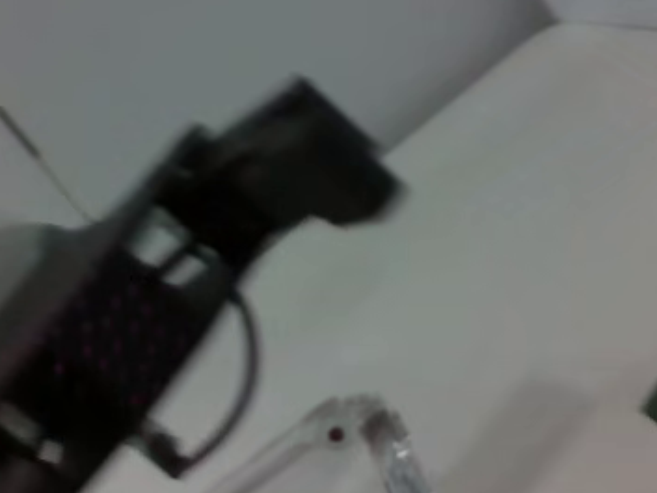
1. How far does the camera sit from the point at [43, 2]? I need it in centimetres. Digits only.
74.8
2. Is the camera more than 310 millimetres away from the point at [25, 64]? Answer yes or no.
yes
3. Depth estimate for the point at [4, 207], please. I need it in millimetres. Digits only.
776
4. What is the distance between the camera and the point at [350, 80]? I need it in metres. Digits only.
0.843
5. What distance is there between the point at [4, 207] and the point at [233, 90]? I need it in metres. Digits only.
0.184
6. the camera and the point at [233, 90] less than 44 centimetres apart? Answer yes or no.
no
